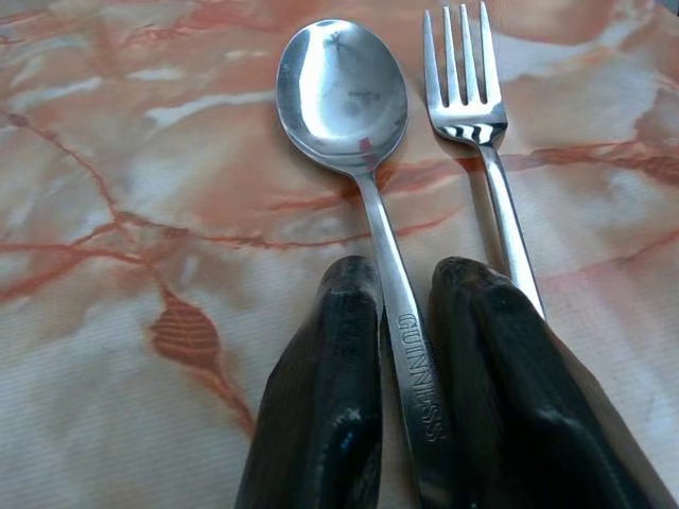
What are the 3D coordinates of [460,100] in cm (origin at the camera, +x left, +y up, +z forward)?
(-4.2, 5.0, 14.3)

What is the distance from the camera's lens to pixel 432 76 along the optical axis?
149 millimetres

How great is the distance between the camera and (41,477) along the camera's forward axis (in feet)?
0.31

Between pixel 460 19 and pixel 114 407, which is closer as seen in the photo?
pixel 114 407

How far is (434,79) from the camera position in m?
0.15

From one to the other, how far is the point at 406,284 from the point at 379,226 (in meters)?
0.02

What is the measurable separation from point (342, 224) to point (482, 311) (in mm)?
54

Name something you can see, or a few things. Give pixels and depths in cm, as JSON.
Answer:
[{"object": "steel spoon", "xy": [343, 89], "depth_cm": 13.6}, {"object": "steel fork", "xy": [468, 85], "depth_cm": 14.5}]

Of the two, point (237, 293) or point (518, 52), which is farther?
point (518, 52)

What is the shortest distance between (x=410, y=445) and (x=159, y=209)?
0.10 meters

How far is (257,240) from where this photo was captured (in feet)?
0.41

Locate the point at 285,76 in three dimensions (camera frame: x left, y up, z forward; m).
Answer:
(0.017, 0.056, 0.140)

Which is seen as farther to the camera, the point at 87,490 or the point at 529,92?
the point at 529,92

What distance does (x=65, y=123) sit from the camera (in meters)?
0.17

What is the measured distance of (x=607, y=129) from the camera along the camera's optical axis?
133 millimetres

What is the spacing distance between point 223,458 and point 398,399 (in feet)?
0.13

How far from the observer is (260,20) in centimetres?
19.4

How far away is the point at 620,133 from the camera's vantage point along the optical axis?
0.13 meters
